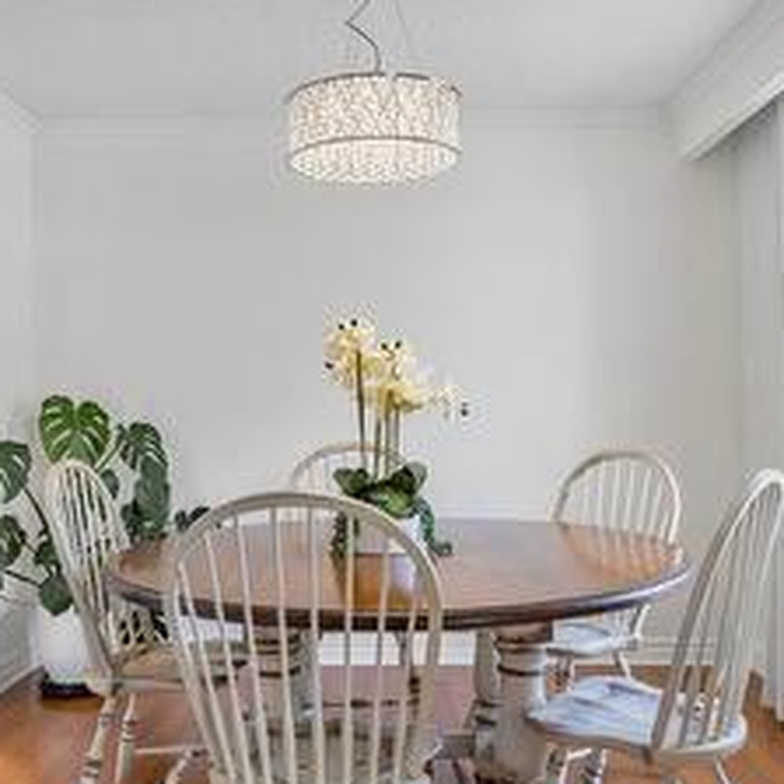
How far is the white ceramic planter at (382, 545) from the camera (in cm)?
243.2
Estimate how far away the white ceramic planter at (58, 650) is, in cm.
386.2
